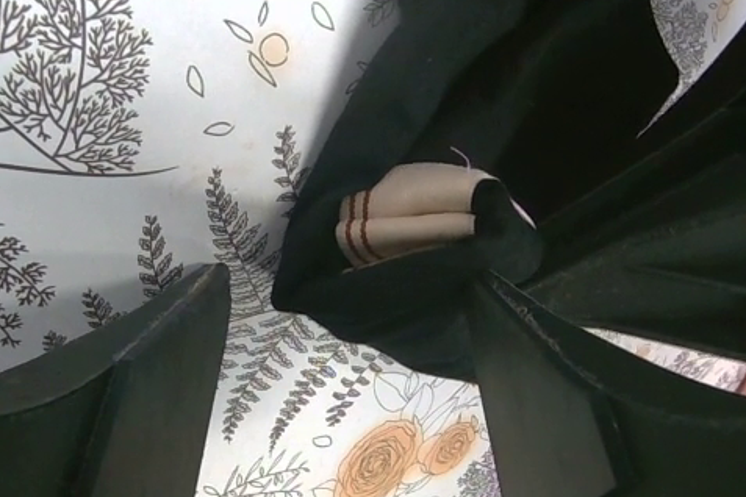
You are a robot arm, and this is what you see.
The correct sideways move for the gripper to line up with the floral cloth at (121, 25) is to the left.
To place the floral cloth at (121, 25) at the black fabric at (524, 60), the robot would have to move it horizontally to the right in the image.
